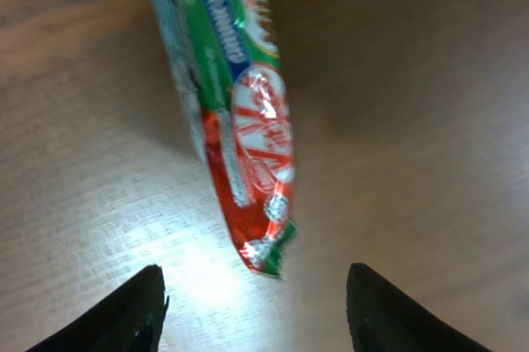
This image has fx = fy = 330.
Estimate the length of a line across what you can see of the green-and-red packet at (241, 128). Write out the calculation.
Real size ≈ 3.2 cm
Opposite edges: (194, 138), (289, 119)
Size in pixels = √((289 - 194)² + (138 - 119)²) = 97 px
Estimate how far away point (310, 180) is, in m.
0.139
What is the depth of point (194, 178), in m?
0.134
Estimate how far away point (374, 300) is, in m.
0.072
